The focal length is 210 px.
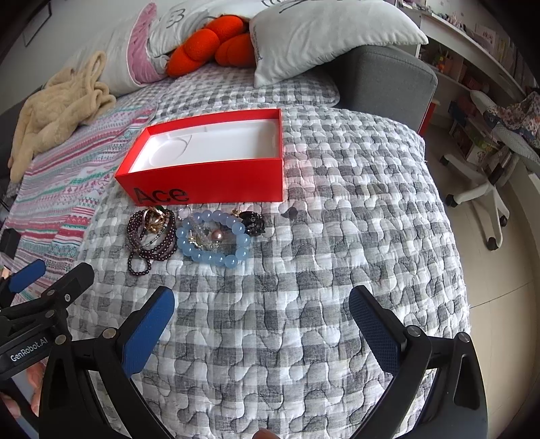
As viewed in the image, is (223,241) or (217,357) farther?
(223,241)

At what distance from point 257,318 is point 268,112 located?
211 millimetres

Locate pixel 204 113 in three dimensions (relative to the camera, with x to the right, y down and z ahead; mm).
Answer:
(-108, -209, 327)

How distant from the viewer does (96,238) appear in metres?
0.21

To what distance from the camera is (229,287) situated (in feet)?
0.56

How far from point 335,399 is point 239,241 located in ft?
0.52

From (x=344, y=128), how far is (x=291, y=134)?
3.33 inches

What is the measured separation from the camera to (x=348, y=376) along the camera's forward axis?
4.77 inches

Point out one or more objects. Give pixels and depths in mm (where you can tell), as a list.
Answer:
- quilted bed [320,263]: 173 mm
- pale blue bead bracelet [216,240]
- red box [209,159]

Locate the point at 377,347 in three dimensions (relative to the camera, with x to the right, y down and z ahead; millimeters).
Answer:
(49, 52, 69)

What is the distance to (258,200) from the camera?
210mm

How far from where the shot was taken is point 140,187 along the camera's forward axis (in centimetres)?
19.6

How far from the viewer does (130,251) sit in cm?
19.2

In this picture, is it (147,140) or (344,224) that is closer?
(344,224)

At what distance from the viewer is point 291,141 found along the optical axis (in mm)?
262

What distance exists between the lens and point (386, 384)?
0.11 metres

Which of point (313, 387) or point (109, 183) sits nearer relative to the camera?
point (313, 387)

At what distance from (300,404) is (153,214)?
23.6 centimetres
